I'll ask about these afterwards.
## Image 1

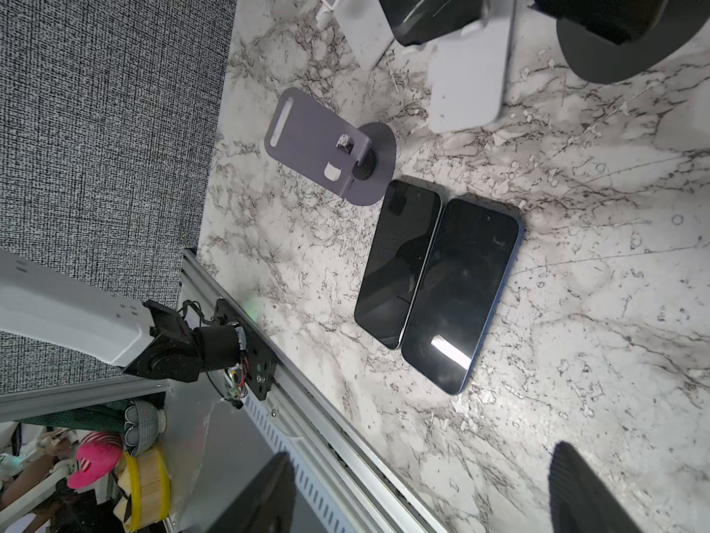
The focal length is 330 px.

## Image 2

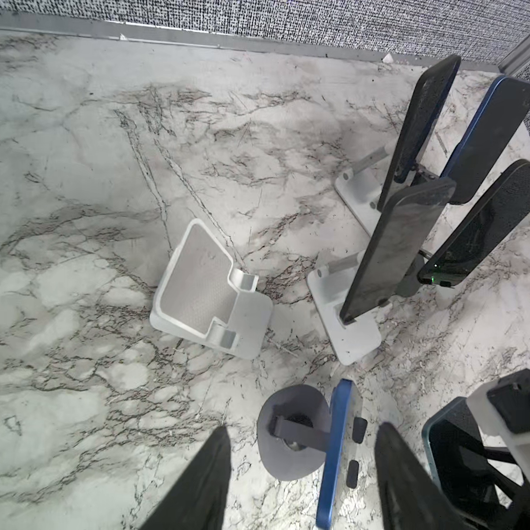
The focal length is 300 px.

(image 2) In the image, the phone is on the right.
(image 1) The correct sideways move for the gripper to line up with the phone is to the right.
